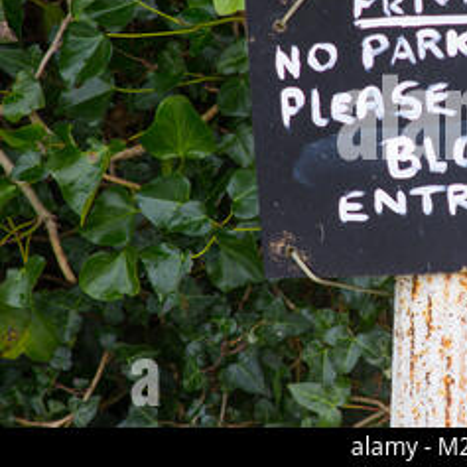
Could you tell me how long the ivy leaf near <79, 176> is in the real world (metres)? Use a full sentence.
At full length, the ivy leaf near <79, 176> measures close to 0.07 metres.

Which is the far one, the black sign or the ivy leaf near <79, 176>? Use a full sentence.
As for the black sign and the ivy leaf near <79, 176>, the farther away is the ivy leaf.

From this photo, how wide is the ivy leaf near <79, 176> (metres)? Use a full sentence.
The ivy leaf near <79, 176> is roughly 0.05 metres across.

